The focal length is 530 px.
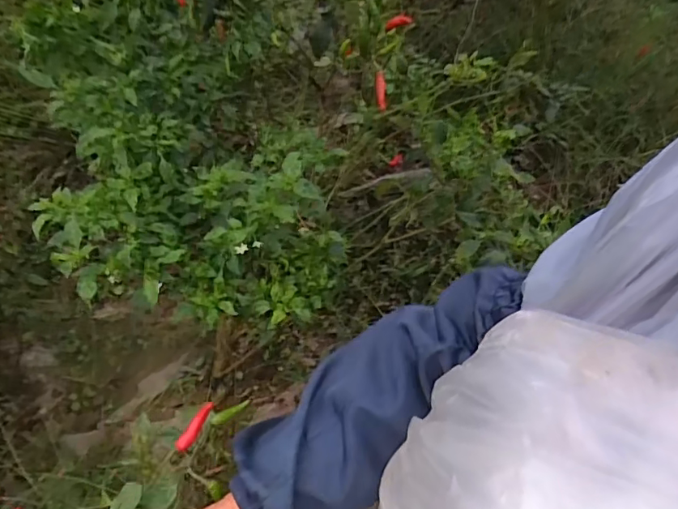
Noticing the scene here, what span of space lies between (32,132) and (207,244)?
1.083 m

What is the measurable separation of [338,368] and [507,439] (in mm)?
249

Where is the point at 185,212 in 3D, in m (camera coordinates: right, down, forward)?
(-0.212, -0.058, 0.735)

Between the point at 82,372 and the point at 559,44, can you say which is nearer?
the point at 82,372

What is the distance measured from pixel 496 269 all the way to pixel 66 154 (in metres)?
1.520

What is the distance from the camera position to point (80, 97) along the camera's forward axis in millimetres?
680

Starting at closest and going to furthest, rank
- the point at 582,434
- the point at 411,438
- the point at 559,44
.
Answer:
the point at 582,434
the point at 411,438
the point at 559,44

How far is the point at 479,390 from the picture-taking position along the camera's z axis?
0.197m

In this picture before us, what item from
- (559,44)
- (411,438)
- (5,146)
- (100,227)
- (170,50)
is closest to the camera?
(411,438)

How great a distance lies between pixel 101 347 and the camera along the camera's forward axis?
4.112ft

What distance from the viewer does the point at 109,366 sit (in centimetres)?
121.7

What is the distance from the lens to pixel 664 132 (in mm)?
1308

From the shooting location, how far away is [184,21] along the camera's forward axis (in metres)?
0.714

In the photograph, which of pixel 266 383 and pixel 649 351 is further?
pixel 266 383

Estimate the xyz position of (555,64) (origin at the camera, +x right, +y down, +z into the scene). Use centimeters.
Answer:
(58.0, -51.0, 142.9)

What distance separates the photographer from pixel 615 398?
0.493ft

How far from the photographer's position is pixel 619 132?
131.5 cm

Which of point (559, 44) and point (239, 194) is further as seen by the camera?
point (559, 44)

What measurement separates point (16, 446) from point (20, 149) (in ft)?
2.947

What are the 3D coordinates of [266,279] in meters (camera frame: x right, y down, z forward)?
(-0.098, 0.033, 0.712)

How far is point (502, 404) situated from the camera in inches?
7.07

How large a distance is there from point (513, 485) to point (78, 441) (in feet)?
3.721

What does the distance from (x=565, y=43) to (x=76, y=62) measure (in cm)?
118.3
